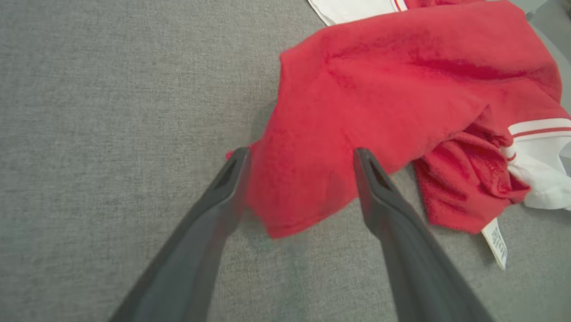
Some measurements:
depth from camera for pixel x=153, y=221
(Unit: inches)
The camera is 4.8 inches from pixel x=153, y=221.
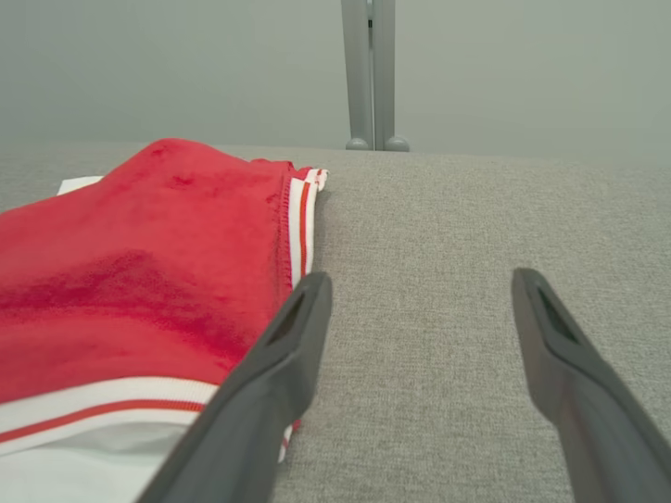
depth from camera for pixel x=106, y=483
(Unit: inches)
The camera is 6.9 inches from pixel x=106, y=483.
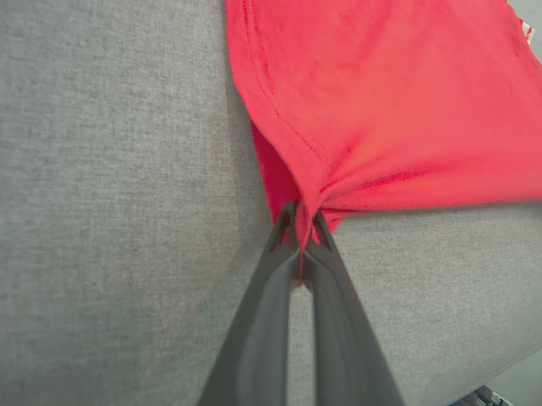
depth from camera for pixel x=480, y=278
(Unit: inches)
The camera is 6.8 inches from pixel x=480, y=278.
